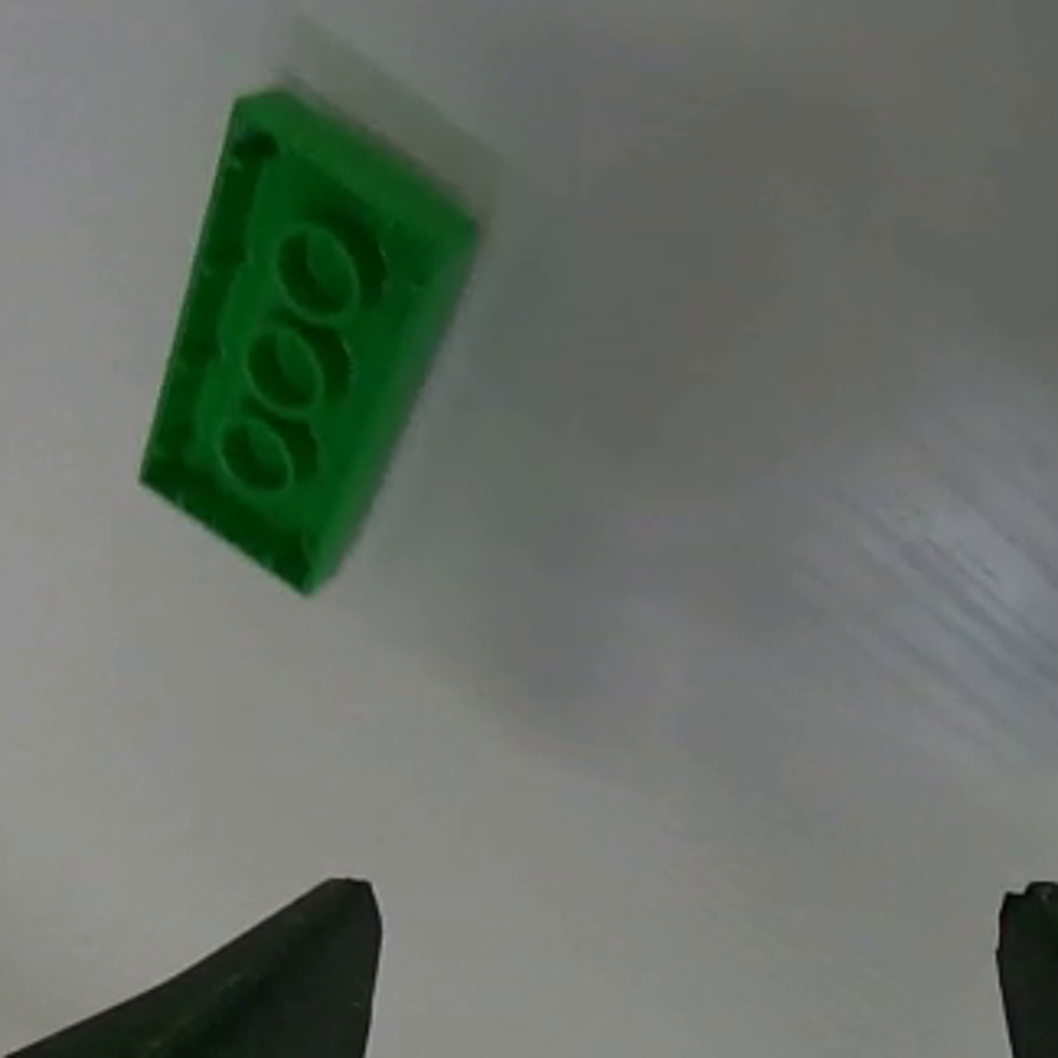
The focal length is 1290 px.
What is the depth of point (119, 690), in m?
0.241
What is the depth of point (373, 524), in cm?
19.9
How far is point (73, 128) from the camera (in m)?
0.178
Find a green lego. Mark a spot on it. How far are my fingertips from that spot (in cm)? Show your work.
Where the fingertips would meet: at (685, 902), depth ≈ 14.9 cm
Green lego: at (334, 249), depth ≈ 16.6 cm
Forward = object depth − fingertip depth = 16.6 − 14.9 = 1.7 cm
Right of the fingertips ≈ -4.6 cm
Down from the fingertips ≈ -8.2 cm
Total distance = √(forward² + right² + down²) = √(1.7² + (-4.6)² + (-8.2)²) = 9.6 cm
